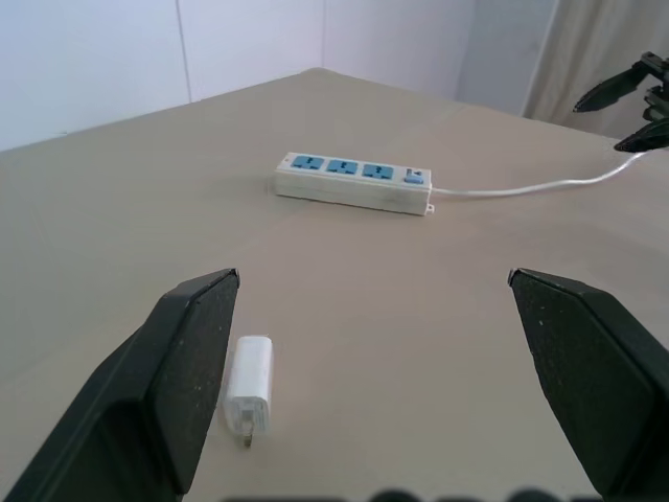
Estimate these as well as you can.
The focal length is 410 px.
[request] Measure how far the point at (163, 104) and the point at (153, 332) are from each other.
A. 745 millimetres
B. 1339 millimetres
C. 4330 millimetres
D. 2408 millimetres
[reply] A. 745 millimetres
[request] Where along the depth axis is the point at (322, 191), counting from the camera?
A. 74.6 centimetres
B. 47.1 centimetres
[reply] B. 47.1 centimetres
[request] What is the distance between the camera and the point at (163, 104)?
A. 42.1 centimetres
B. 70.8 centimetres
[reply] B. 70.8 centimetres
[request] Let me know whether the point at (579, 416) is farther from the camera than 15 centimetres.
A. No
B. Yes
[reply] A. No
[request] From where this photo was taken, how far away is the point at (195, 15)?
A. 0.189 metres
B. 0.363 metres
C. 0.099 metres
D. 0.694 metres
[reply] D. 0.694 metres
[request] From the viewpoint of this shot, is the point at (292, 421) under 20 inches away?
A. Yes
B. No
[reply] A. Yes
